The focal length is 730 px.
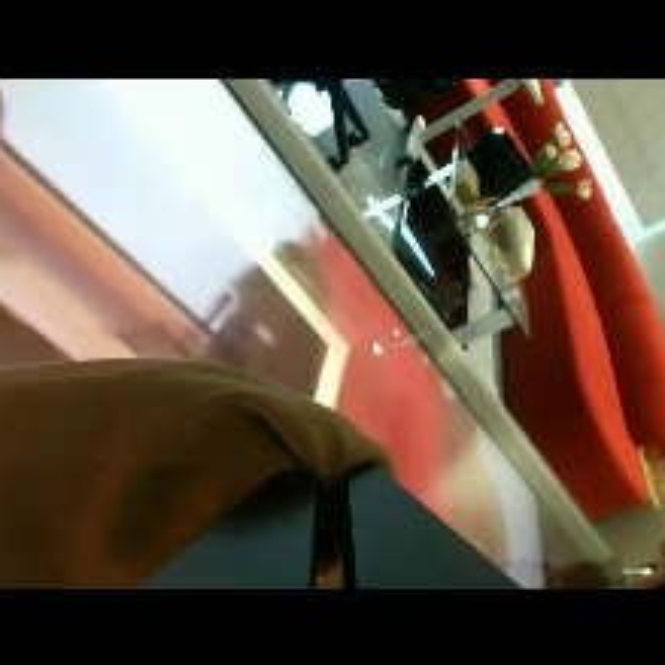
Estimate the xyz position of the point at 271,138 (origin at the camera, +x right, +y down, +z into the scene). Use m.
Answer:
(-0.069, -0.221, 0.833)

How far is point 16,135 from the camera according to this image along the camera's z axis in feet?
1.621

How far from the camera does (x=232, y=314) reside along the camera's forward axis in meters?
0.617

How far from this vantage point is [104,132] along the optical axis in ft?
1.902

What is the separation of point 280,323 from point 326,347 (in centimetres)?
7.1

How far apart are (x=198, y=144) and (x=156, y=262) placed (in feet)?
0.600

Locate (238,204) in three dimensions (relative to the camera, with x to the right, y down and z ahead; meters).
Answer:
(-0.091, -0.124, 0.706)

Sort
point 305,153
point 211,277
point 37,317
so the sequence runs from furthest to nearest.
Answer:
point 305,153
point 211,277
point 37,317

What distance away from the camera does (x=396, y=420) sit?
785 millimetres

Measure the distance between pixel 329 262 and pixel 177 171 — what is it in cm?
22.8

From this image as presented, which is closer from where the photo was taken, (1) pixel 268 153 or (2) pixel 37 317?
(2) pixel 37 317

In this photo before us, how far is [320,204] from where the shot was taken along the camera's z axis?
33.99 inches

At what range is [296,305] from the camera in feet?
2.341

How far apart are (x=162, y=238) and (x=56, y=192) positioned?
10.2 centimetres

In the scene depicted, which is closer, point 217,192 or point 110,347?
point 110,347

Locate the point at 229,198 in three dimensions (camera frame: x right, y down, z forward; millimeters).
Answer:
(-98, -128, 696)

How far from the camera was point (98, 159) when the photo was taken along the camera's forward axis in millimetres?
558

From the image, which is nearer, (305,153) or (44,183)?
(44,183)

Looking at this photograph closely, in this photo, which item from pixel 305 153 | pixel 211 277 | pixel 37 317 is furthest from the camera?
pixel 305 153

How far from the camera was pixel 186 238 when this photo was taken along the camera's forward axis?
61.1 centimetres

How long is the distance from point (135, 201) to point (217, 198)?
4.54 inches

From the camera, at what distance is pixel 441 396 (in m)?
0.916

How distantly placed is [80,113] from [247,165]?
0.223 meters
